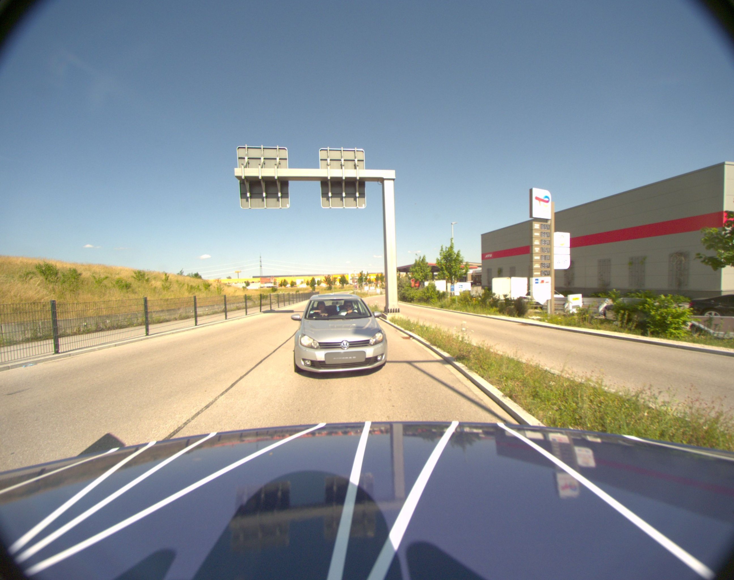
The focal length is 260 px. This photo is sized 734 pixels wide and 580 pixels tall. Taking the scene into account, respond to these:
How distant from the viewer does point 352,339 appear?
180 inches

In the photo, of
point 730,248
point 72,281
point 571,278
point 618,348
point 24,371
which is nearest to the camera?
point 24,371

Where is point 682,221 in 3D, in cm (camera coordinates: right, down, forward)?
(2219, -506, 1819)

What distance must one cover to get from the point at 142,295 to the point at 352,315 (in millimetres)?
23899

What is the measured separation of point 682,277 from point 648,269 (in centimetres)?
209

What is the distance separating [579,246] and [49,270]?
43.1m

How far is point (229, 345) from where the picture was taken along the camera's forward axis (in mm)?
8248

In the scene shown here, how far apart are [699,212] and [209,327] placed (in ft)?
102

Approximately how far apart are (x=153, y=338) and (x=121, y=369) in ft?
13.6

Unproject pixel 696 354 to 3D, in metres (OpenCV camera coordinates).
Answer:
(7.38, 1.37, 5.80)

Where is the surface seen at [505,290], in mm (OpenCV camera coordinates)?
(11192, -145, 20978)

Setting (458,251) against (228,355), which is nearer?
(228,355)

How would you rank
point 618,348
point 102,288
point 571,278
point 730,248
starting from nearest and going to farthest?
point 618,348 < point 730,248 < point 102,288 < point 571,278

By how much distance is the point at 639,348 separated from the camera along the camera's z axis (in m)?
6.83

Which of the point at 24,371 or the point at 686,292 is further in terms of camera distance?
the point at 686,292

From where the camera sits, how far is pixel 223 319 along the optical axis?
16148 millimetres

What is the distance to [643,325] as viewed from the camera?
9354mm

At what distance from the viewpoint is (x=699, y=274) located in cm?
1753

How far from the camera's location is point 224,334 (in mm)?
10197

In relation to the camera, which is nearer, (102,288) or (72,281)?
(72,281)

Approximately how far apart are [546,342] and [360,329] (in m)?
6.17

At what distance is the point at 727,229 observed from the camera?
749 cm

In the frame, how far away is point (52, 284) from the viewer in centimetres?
1559
